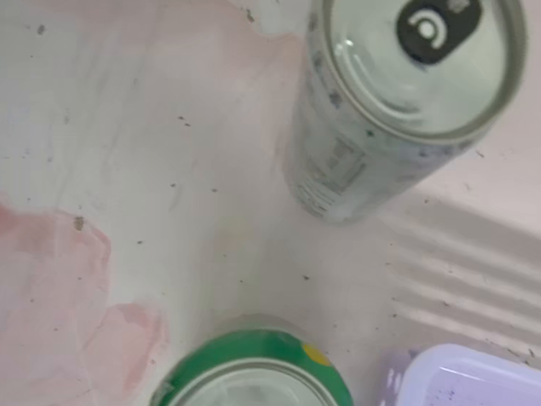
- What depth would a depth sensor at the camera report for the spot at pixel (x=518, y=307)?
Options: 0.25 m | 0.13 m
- 0.25 m
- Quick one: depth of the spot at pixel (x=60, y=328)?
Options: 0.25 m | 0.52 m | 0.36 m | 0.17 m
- 0.25 m
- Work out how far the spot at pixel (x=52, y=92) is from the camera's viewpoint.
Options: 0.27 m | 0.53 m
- 0.27 m
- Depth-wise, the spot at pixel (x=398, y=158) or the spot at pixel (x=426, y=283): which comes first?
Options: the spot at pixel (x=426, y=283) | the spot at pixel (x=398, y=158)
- the spot at pixel (x=398, y=158)
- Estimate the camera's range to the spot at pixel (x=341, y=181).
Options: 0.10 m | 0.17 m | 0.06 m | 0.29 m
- 0.17 m
